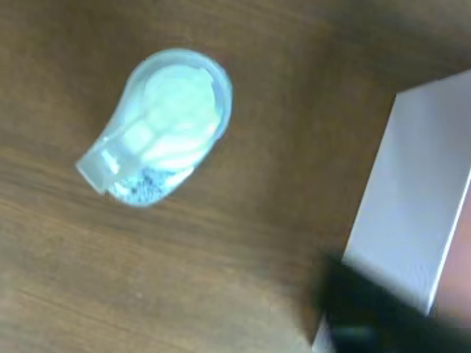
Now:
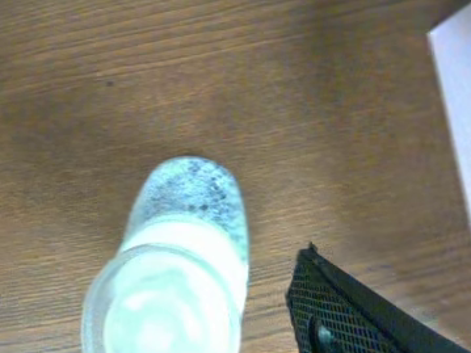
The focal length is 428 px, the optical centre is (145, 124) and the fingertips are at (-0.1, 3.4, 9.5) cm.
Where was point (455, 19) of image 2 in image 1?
[419, 90]
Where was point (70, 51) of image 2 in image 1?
out of view
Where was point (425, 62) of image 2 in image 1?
[382, 114]
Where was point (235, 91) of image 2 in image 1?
[244, 59]
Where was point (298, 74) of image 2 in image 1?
[294, 73]
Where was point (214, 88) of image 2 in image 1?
[230, 48]
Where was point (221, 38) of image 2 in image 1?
[255, 16]
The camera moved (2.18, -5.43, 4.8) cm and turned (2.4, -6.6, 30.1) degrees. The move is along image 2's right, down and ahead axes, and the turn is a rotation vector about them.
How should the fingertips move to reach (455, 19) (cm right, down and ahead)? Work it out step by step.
Match in image 1: (419, 90)
Lens distortion: small
Corrected for the turn = (419, 90) rotated by (-2.4, 6.6, -30.1) degrees = (434, -50)
Parallax in y = -50 - 19 = -69 px
Pixels from centre = -50 - 124 = -174 px
Depth = (focal length × move down - pixels from centre × move ahead) / parallax = (428 × (-5.43) - (-174) × 4.8) / (-69) = (-2324.04 - (-835.2)) / (-69) = -1488.84 / (-69) = 21.6 cm
Right of the camera ≈ 15.9 cm
Down from the camera ≈ -5.5 cm
From the fingertips = (right, down, depth) - fingertips = (15.9, -5.5, 21.6) - (-0.1, 3.4, 9.5) = (16.0, -8.9, 12.1) cm
If I closed now, would that point be between the fingertips? no
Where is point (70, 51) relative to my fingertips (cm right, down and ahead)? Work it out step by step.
Match in image 1: out of view, so can't triangulate
Depth ≈ 28.4 cm
Right of the camera = (x - centre x) × depth / focal length = (70 - 145) × 28.4 / 428 = -5.0 cm
Down from the camera = (y - centre y) × depth / focal length = (51 - 124) × 28.4 / 428 = -4.8 cm
From the fingertips = (right, down, depth) - fingertips = (-5.0, -4.8, 28.4) - (-0.1, 3.4, 9.5) = (-4.9, -8.2, 18.9) cm
If I closed now, would that point be between the fingertips? no
